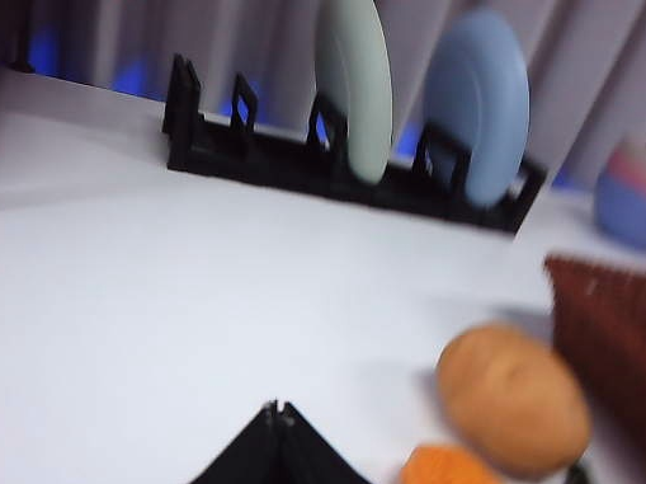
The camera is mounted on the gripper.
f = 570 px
The gripper's remaining advance to be level with the tan potato is fifteen centimetres.
The gripper's remaining advance to be level with the brown wicker basket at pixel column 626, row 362 is twenty-two centimetres.
Measured sideways from the fingers, the position of the brown wicker basket is twenty-two centimetres to the right.
Relative to the end effector, the tan potato falls on the right.
